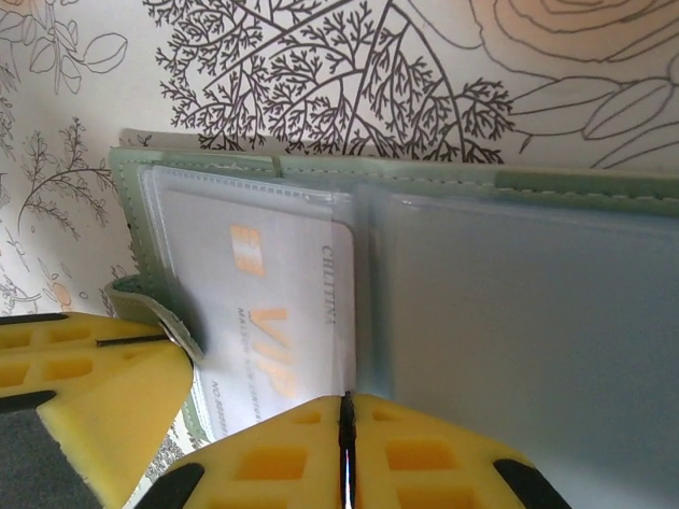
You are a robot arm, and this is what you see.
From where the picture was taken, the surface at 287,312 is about 9 cm away.
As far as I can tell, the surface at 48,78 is 12 cm from the camera.
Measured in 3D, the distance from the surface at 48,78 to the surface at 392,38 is 11 cm.
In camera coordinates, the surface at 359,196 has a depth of 7 cm.
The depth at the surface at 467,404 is 8 cm.
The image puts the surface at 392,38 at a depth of 7 cm.
